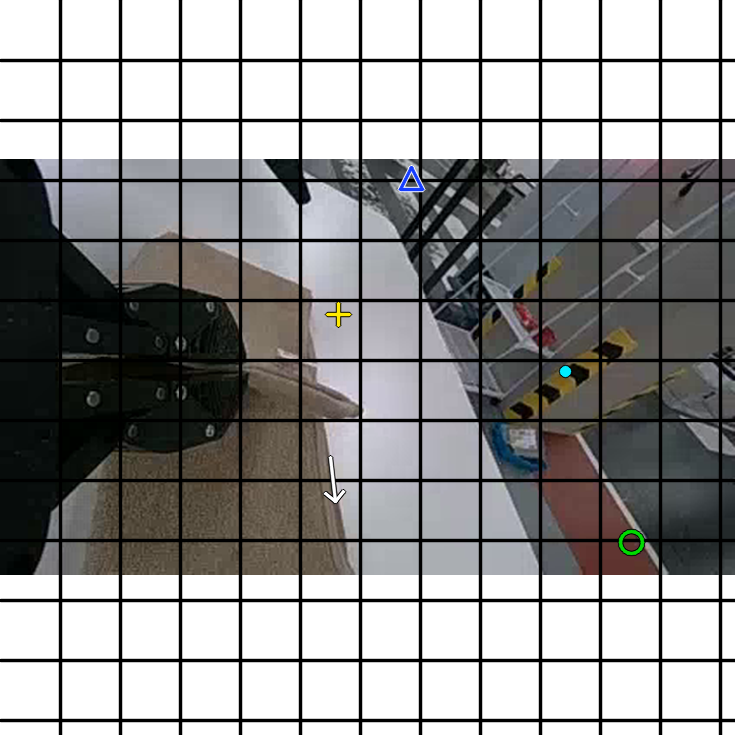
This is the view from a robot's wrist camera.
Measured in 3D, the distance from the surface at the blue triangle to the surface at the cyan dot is 3.88 m.
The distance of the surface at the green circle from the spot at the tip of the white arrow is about 2.73 m.
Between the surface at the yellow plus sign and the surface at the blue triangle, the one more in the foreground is the surface at the yellow plus sign.
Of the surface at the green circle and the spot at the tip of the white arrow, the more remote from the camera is the surface at the green circle.
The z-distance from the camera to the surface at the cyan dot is 2.05 m.
